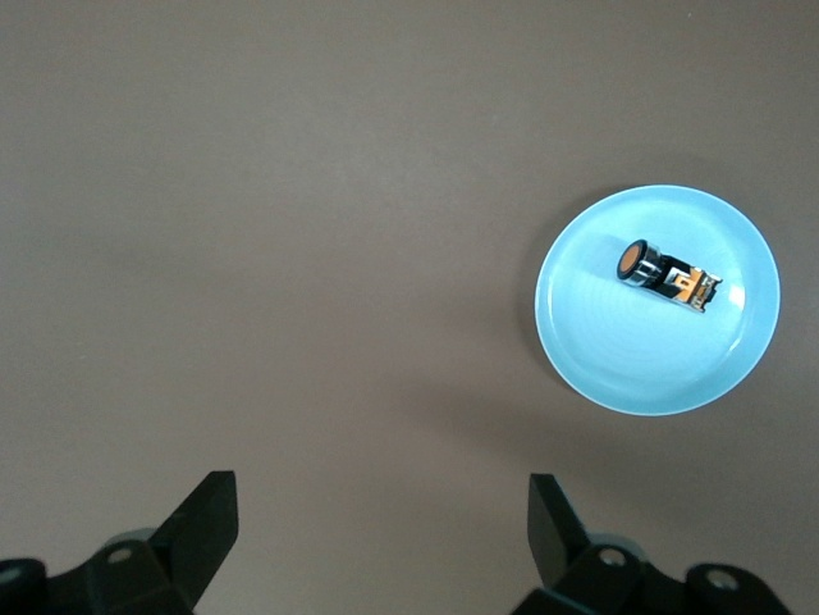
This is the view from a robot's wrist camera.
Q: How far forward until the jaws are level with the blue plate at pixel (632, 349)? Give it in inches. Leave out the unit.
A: 10.0
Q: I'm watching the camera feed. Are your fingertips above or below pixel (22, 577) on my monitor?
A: above
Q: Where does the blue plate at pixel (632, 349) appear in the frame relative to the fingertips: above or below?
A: above
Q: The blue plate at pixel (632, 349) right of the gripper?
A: yes
